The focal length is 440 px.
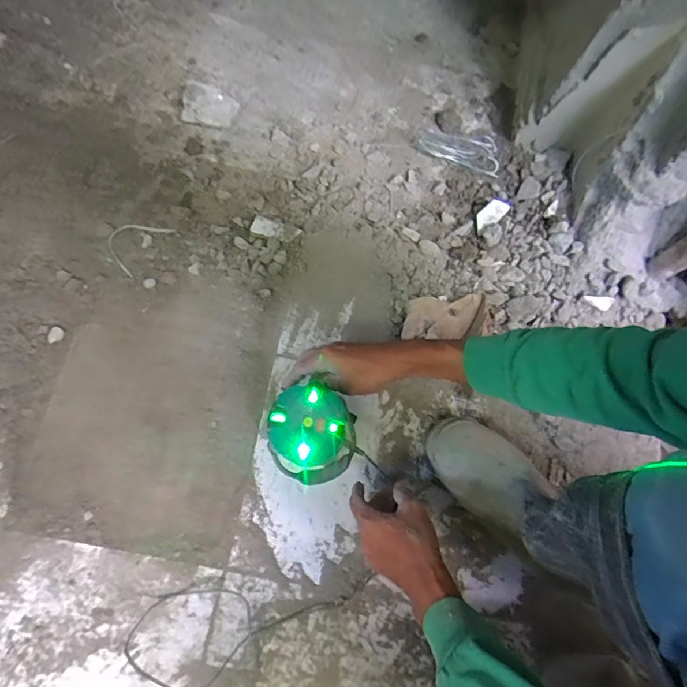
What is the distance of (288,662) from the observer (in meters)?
0.573

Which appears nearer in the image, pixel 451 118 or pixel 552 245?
pixel 552 245

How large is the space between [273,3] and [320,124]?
0.359 meters

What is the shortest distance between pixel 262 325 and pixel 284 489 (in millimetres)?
244

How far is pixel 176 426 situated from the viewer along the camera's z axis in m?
0.629

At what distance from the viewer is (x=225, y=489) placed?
0.616 m

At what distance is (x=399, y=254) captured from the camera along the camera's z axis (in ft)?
2.277

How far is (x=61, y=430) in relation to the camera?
61.9 cm

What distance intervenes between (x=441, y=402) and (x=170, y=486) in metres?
0.411

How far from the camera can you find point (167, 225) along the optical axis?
0.718 meters

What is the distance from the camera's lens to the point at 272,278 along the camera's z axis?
2.232ft

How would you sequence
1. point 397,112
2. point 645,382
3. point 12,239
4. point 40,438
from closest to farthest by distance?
point 645,382 → point 40,438 → point 12,239 → point 397,112

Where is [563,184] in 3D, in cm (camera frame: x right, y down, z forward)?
(37.9, -27.4, 75.4)

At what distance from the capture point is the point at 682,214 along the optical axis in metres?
0.709

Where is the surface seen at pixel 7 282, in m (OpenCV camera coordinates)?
(-0.519, -0.094, 0.677)

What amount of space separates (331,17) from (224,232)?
546mm

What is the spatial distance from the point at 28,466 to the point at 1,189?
0.455 m

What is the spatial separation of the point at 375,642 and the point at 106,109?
0.955m

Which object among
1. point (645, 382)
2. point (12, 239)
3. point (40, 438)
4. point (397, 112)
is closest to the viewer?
point (645, 382)

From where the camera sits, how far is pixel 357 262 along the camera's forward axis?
0.694 m

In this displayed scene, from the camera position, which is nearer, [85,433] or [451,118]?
[85,433]

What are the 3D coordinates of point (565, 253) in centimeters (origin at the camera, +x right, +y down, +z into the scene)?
(36.3, -14.7, 71.6)

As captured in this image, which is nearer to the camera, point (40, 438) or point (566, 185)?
point (40, 438)
